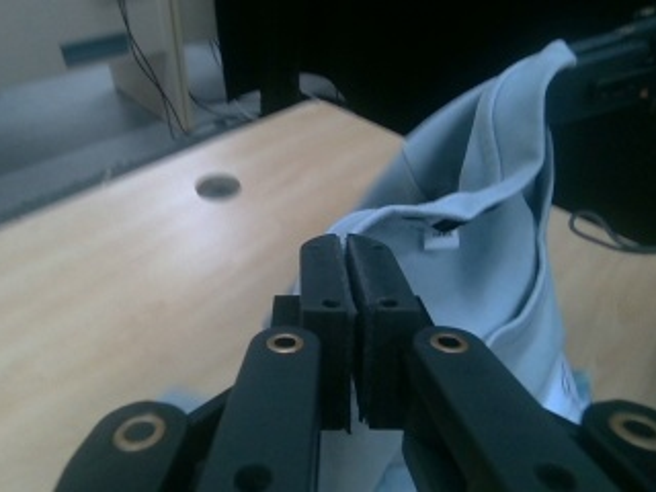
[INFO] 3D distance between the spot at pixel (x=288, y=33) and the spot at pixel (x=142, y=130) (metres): 0.63
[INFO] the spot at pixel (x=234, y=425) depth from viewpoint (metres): 0.05
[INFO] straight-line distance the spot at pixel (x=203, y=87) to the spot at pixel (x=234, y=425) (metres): 1.94
